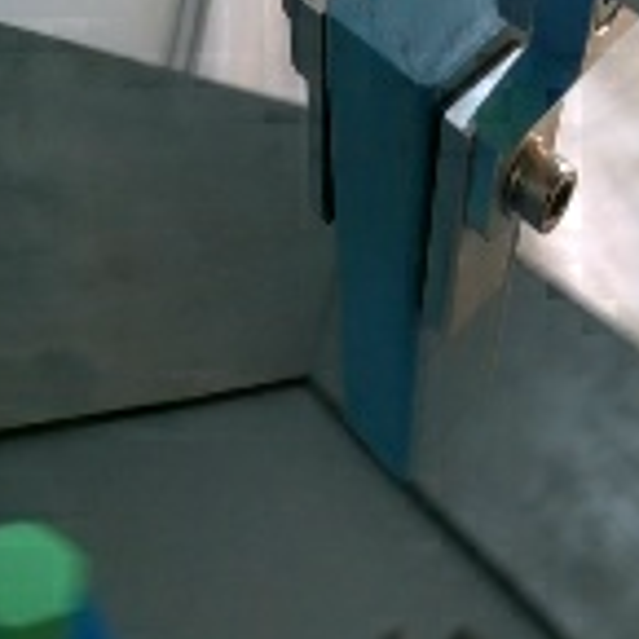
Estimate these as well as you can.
What's the camera's distance to the point at x=81, y=68? Answer in a sentence. -> It's 20.4in away.
I want to know how far the point at x=610, y=372 is from the camera. Answer in a sentence. -> Its depth is about 22.7in.
Distance from the point at x=81, y=623 to the point at x=81, y=68? Tell me briefly. -> Just about 13.1in.
Tell me how far it is between the point at x=610, y=372 and the point at x=345, y=50. Tell me briefly. -> Close to 20.5in.
Quick sanity check: the point at x=165, y=50 more than 100in out from the camera? Reply YES or NO. -> NO.
Farther one, the point at x=81, y=623 or the point at x=464, y=442? Tell me briefly. -> Probably the point at x=464, y=442.
